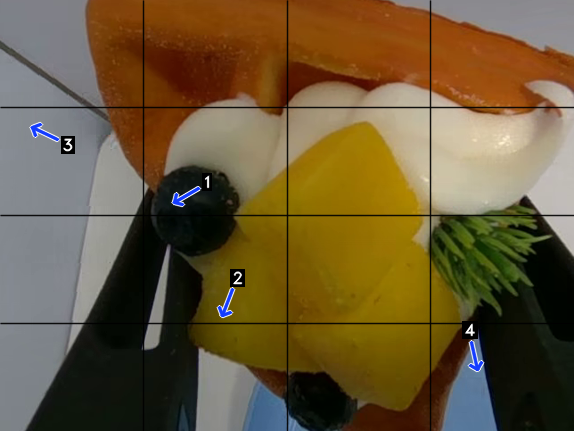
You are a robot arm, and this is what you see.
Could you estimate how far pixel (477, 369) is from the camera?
Around 28.6 cm.
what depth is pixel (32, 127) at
It's about 33.1 cm away.
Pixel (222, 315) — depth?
9.1 cm from the camera.
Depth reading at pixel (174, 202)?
Somewhere near 8.6 cm.
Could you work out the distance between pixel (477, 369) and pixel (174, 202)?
About 24.2 cm.
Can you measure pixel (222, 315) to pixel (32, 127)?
Somewhere around 28.4 cm.
